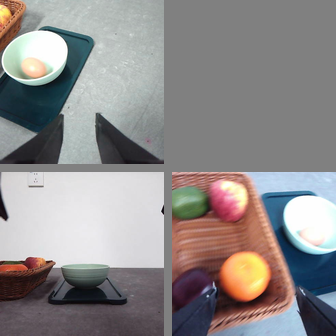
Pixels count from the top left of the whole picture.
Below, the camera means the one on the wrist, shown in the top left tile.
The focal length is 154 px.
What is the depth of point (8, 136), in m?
0.294
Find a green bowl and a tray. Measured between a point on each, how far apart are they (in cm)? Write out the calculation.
Green bowl: at (37, 51), depth ≈ 36.4 cm
Tray: at (52, 99), depth ≈ 32.5 cm
Offset in the image plane ≈ 11.7 cm
Depth offset = 36.4 - 32.5 = 3.9 cm
Straight-line distance = sqrt(offset in the image plane^2 + depth offset^2) = sqrt(11.7^2 + 3.9^2) = 12.3 cm
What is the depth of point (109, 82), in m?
0.342
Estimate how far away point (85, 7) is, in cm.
48.8
